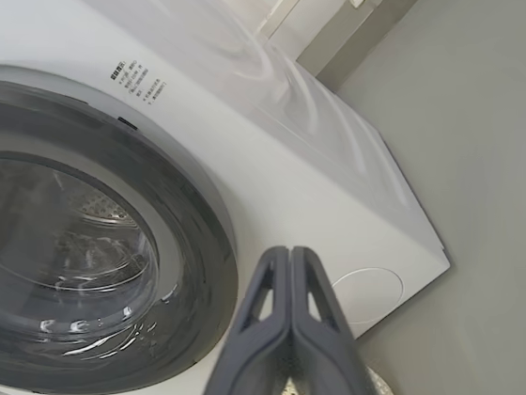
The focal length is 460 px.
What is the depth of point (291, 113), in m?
0.565
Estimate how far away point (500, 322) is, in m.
0.523
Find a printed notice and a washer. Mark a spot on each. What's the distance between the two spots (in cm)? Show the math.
Printed notice: at (131, 75), depth ~ 42.7 cm
Washer: at (18, 150), depth ~ 43.8 cm
Offset across the image ~ 13.1 cm
Depth offset = 43.8 - 42.7 = 1.1 cm
Total distance = sqrt(offset across the image**2 + depth offset**2) = sqrt(13.1**2 + 1.1**2) = 13.1 cm
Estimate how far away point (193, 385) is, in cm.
68.7
